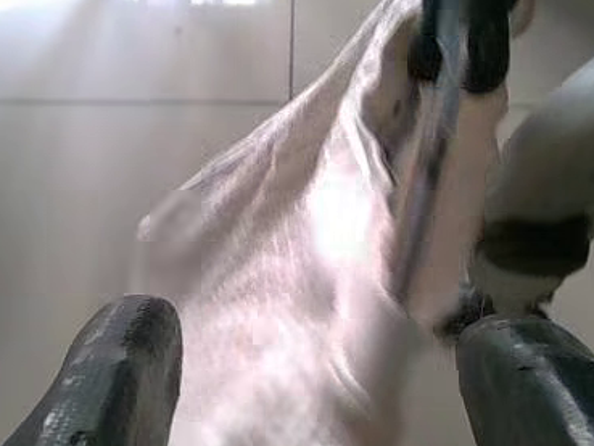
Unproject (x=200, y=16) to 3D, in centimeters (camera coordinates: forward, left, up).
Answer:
(97.2, 14.2, 30.1)

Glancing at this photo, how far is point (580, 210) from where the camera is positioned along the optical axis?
461mm

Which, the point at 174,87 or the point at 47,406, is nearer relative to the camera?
the point at 47,406

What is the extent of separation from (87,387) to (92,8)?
1.005m

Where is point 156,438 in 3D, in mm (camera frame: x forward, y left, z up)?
(79, 17, -27)

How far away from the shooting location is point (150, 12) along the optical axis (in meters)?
0.975

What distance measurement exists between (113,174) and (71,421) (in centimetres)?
86.5

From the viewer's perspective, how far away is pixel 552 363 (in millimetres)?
79

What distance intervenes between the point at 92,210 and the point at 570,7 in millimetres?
730

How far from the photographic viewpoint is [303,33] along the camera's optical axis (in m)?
0.975

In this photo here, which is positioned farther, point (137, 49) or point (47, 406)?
point (137, 49)

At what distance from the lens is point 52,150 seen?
90.2cm

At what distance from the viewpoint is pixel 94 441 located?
0.202 feet

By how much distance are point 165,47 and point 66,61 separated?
14.4 centimetres

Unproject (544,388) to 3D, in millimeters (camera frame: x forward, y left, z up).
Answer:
(75, -28, -19)

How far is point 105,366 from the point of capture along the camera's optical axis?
0.073 meters

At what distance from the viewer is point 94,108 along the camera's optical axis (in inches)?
36.30

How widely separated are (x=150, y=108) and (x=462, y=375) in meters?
0.871

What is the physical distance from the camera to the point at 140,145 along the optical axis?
0.907 metres

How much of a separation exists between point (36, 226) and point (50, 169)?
3.23 inches
